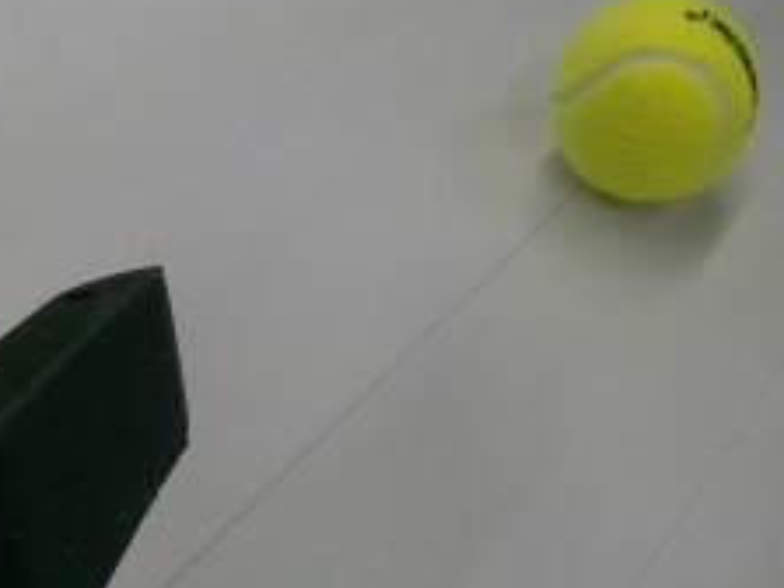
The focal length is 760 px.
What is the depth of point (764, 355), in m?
0.25
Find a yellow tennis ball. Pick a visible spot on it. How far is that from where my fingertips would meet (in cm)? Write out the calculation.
Where the fingertips would meet: pixel (499, 338), depth ≈ 10.8 cm
Yellow tennis ball: pixel (659, 64), depth ≈ 22.2 cm
Forward = object depth - fingertip depth = 22.2 - 10.8 = 11.4 cm
Right of the fingertips ≈ 5.2 cm
Down from the fingertips ≈ -8.5 cm
Distance = sqrt(forward^2 + right^2 + down^2) = sqrt(11.4^2 + 5.2^2 + (-8.5)^2) = 15.1 cm
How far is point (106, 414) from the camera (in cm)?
8.1
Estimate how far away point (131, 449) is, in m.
0.09
